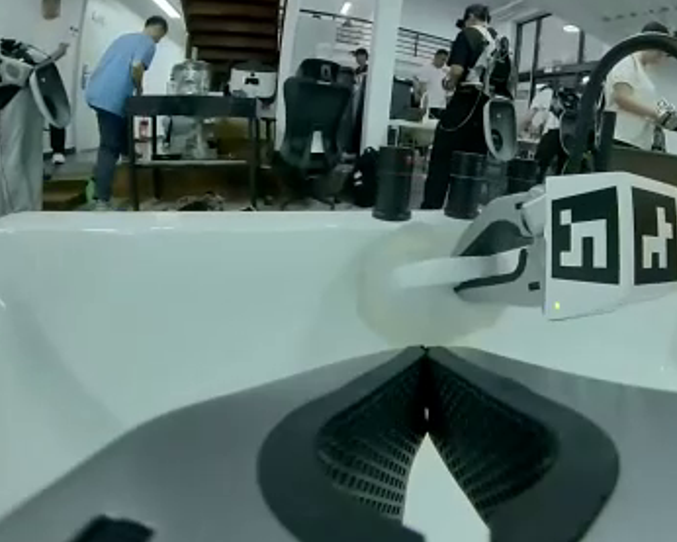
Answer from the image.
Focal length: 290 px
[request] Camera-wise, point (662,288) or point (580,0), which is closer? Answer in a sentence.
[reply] Pretty sure it's point (662,288).
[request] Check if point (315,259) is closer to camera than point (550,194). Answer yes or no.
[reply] no
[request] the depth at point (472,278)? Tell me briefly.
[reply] Approximately 25.8 centimetres.
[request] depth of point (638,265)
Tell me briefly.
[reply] Around 9.7 centimetres.
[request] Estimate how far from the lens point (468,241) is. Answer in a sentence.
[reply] It's roughly 24.9 centimetres from the lens.
